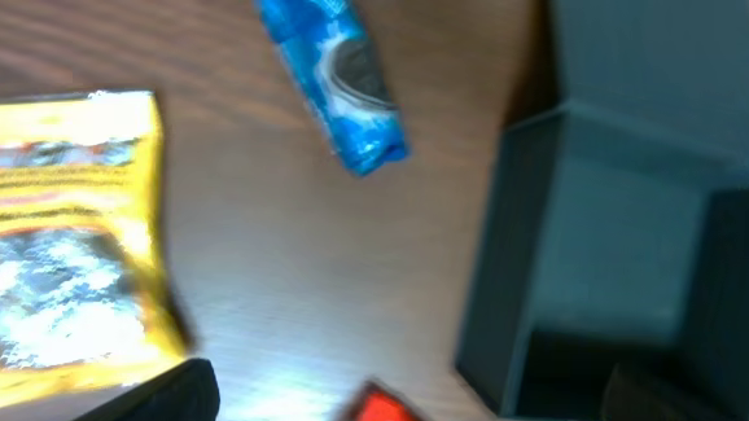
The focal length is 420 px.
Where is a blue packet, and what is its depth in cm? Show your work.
Location: (316, 31)
Edges: (305, 93), (374, 55)
Apparent size = sqrt((374 - 305)^2 + (93 - 55)^2) = 79 px
Actual size: about 4.6 cm
Distance from the camera = focal length * actual size / apparent size = 420 * 4.6 / 79 = 24.5 cm
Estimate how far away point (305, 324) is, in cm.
28.5
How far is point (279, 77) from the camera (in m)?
0.267
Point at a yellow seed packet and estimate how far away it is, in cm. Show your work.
Location: (86, 336)
Edges: (58, 98), (88, 389)
Apparent size = sqrt((88 - 58)^2 + (389 - 98)^2) = 293 px
Actual size: about 16.5 cm
Distance from the camera = focal length * actual size / apparent size = 420 * 16.5 / 293 = 23.7 cm
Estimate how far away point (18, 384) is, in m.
0.225
